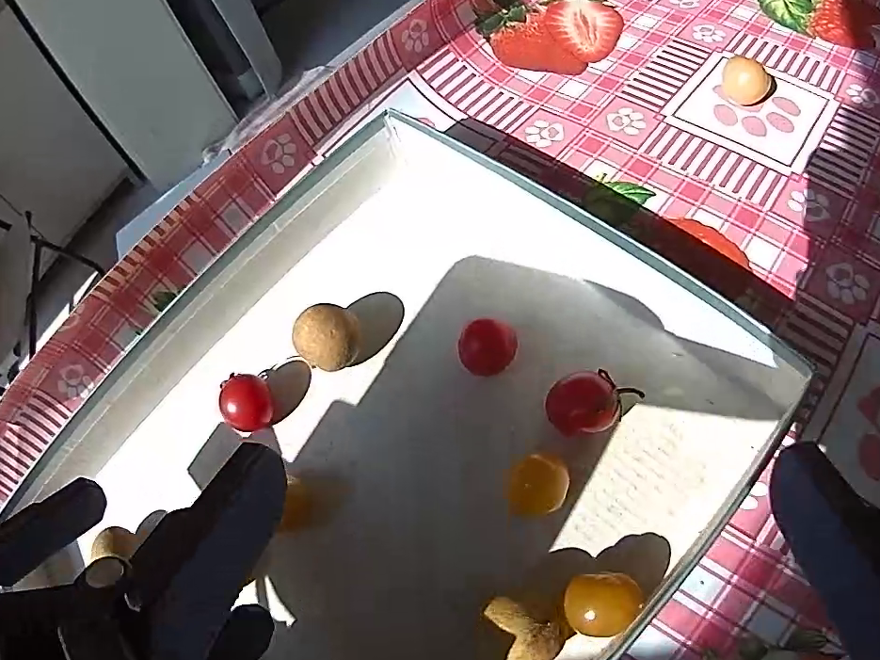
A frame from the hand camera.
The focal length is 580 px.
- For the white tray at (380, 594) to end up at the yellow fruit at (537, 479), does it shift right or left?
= right
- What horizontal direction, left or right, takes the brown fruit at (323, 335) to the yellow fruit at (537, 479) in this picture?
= right
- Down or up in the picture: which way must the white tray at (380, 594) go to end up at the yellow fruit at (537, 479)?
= up
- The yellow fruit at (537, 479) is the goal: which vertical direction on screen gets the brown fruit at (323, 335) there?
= down
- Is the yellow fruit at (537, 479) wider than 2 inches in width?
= No
